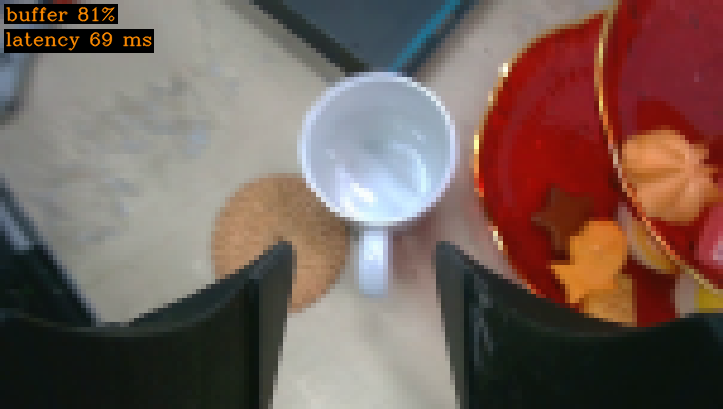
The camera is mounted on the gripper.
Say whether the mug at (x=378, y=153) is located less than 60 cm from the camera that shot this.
Yes
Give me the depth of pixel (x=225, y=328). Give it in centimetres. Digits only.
7.7
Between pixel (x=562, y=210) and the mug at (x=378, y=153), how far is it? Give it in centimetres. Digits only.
13.9
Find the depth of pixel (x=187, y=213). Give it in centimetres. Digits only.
29.9
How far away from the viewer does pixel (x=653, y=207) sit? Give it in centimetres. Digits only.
15.2
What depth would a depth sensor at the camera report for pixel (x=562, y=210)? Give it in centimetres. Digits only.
26.2
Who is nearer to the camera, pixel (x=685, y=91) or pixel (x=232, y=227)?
pixel (x=685, y=91)
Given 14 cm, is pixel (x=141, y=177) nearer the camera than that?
No
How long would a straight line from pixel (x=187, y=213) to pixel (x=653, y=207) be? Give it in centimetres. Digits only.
30.3
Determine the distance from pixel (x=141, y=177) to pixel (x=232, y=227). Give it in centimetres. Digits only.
9.4
